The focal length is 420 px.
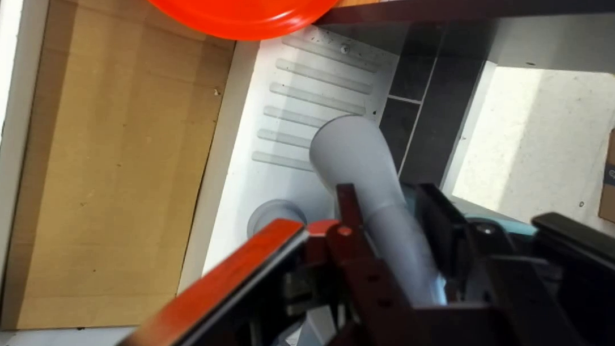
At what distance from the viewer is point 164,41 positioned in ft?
1.22

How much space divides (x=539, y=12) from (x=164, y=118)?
0.33 metres

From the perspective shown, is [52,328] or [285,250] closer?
[285,250]

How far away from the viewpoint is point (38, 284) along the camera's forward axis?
38.2cm

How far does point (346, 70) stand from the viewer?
1.093ft

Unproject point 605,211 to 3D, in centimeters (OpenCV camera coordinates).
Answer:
(106.4, 13.9, 145.1)

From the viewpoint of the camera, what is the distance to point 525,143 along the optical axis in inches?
50.87

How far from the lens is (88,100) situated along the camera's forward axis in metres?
0.36

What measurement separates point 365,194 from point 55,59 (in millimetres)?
299

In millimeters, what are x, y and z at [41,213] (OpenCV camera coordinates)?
(-229, 35, 367)

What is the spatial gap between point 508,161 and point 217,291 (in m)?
1.35

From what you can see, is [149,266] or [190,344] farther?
[149,266]

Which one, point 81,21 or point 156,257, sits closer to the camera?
point 81,21

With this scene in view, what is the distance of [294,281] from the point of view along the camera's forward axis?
0.12 metres

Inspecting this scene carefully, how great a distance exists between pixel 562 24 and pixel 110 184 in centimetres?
36.6

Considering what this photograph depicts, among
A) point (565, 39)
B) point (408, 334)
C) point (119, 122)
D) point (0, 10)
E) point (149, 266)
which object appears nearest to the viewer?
point (408, 334)

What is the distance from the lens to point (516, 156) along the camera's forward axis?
4.241ft

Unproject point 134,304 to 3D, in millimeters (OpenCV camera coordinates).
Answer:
(-173, 132, 425)

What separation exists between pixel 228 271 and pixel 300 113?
9.19 inches

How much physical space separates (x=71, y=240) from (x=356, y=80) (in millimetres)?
290

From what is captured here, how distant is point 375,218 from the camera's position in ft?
0.53

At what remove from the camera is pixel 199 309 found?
9.4cm

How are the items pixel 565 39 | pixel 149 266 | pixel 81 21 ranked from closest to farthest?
pixel 565 39 < pixel 81 21 < pixel 149 266
